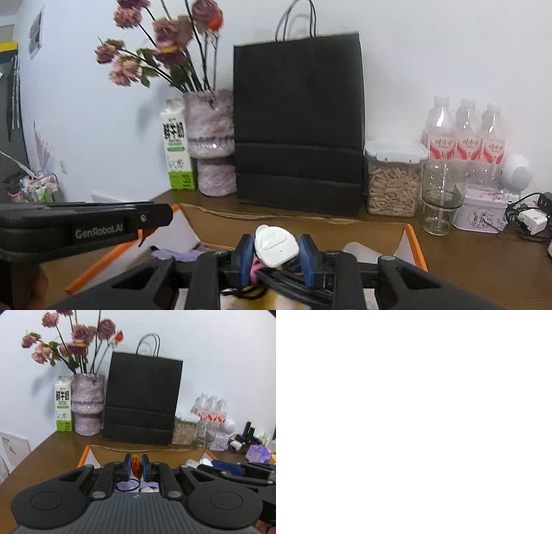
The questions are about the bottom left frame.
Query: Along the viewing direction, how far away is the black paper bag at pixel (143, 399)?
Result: That's 0.44 m.
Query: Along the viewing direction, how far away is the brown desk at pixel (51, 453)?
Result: That's 0.34 m.
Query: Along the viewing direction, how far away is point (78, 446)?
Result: That's 0.41 m.
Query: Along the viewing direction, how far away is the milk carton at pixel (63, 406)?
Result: That's 0.46 m.
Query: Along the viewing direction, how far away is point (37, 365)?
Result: That's 0.47 m.
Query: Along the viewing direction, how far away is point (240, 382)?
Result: That's 0.51 m.
